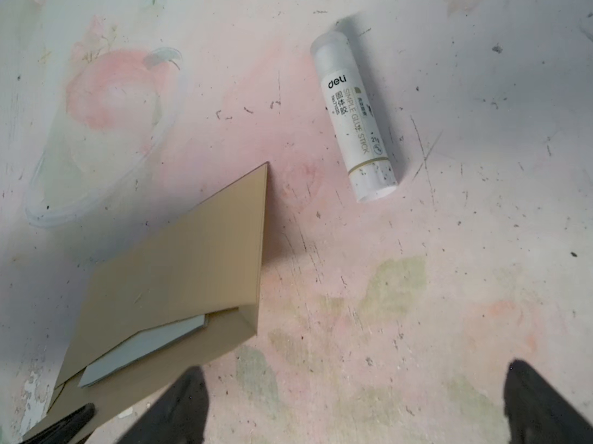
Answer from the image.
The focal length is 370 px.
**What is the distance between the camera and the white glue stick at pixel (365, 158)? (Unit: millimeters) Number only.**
204

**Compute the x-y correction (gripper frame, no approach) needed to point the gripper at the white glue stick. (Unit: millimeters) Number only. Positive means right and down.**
(+11, -2)

